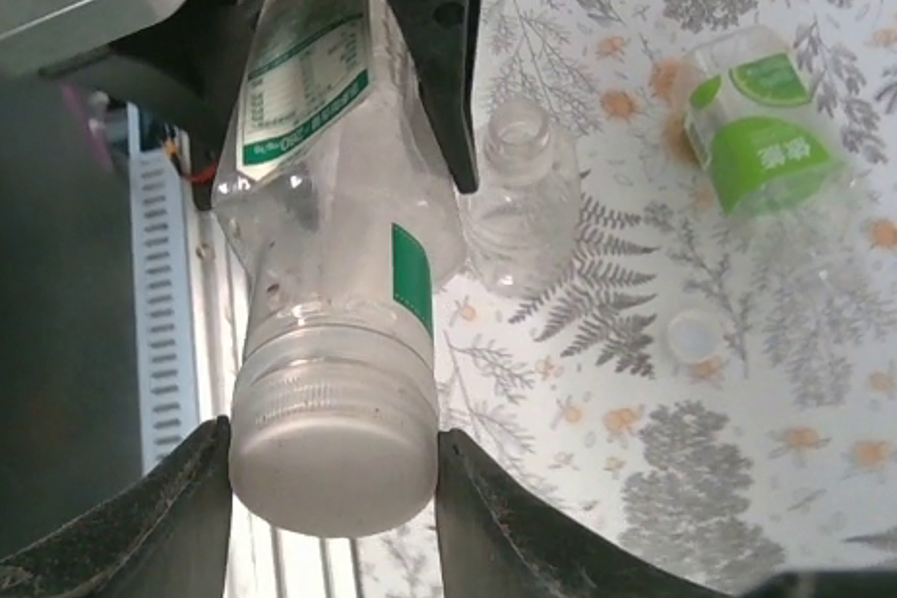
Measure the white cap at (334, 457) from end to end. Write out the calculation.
Actual size ~ 4.0 cm
Edges: (334, 328), (334, 535)
Size in the image = 535 - 328 = 207 px
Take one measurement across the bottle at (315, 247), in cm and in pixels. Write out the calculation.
Actual size ~ 6.0 cm
Edges: (236, 253), (462, 238)
Size in the image = sqrt((462 - 236)**2 + (253 - 238)**2) = 226 px
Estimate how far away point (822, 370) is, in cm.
43.3
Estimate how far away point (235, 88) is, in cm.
22.1
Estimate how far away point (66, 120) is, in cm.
59.0
